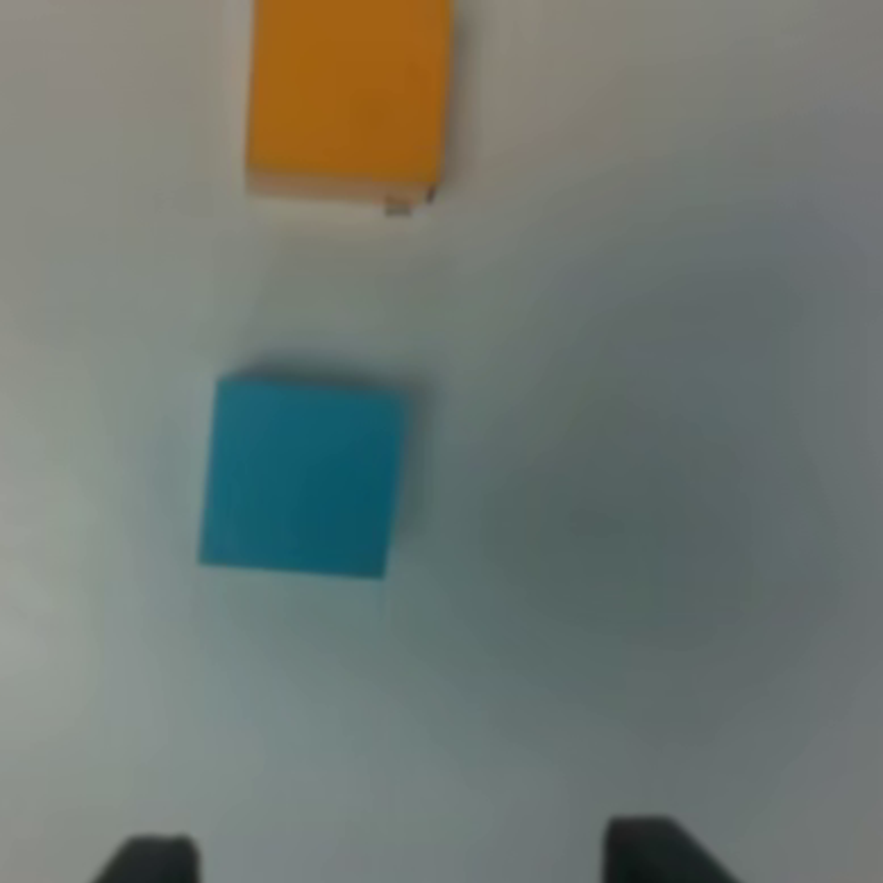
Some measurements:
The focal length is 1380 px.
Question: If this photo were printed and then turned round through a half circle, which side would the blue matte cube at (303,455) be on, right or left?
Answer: right

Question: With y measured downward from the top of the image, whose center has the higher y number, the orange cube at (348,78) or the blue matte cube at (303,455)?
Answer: the blue matte cube

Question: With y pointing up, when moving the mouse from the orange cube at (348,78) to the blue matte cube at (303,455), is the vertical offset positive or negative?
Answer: negative

